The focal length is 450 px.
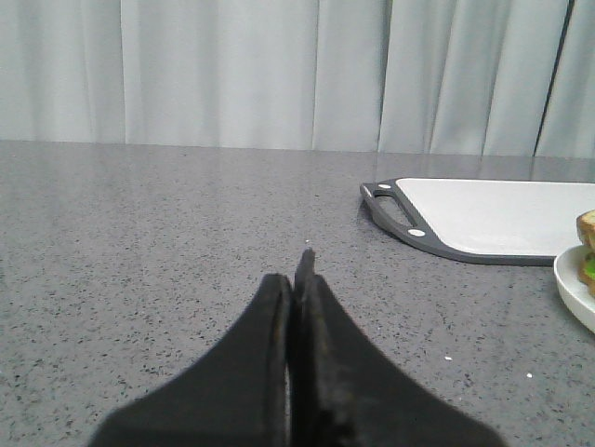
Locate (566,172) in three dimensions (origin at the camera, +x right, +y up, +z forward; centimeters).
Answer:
(41.3, 4.6, 70.8)

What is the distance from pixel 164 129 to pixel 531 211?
1.837ft

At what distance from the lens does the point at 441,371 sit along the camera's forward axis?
25.8cm

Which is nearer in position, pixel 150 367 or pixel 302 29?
pixel 150 367

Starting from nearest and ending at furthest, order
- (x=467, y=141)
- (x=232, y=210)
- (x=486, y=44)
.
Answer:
(x=232, y=210) < (x=486, y=44) < (x=467, y=141)

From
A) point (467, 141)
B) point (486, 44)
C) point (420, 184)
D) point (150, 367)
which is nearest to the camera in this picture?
point (150, 367)

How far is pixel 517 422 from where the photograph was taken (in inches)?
8.86

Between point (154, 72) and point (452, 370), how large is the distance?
639mm

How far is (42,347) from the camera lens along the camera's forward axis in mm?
264

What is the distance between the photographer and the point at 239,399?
6.3 centimetres

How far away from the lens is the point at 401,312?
0.313 meters

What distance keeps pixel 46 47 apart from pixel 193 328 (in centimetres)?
61.6

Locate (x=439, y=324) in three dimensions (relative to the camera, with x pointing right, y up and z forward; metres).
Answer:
(0.093, -0.080, 0.302)

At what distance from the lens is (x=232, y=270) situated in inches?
14.18

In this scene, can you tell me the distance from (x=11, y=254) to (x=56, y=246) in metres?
0.033

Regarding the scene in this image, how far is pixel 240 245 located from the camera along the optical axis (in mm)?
405

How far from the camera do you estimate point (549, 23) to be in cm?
73.8

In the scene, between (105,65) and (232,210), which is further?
(105,65)

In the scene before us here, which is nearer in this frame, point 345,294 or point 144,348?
point 144,348

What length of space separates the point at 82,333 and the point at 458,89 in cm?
69.1

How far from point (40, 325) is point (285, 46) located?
1.859 ft

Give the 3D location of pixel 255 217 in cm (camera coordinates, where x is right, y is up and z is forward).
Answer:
(-4.5, -1.5, 47.3)

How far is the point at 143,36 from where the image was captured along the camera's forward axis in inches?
27.84
